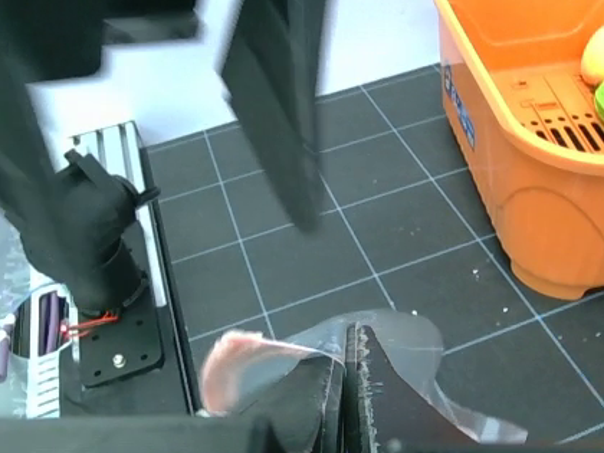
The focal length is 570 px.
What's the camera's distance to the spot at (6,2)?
0.17 m

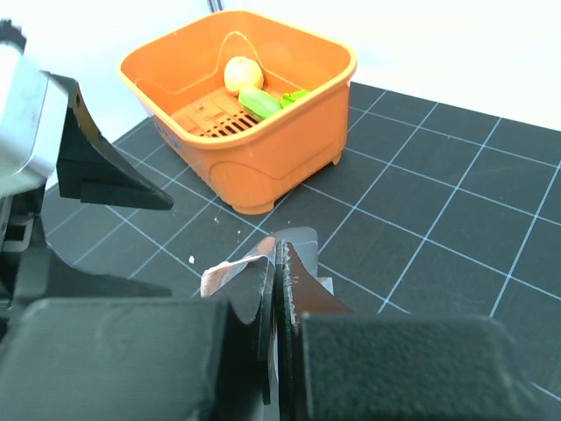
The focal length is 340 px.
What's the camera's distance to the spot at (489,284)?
0.41 m

